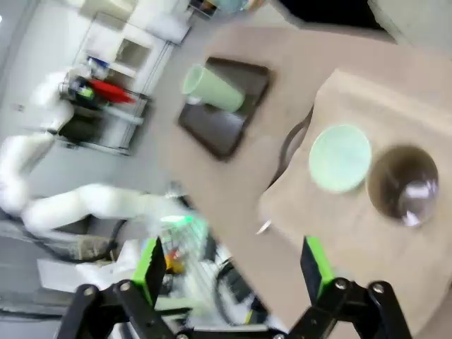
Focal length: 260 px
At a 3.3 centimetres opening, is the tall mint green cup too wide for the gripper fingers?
yes

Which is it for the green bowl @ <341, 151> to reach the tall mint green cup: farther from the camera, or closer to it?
farther

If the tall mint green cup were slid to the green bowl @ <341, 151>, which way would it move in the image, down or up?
down

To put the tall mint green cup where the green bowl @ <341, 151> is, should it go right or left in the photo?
right

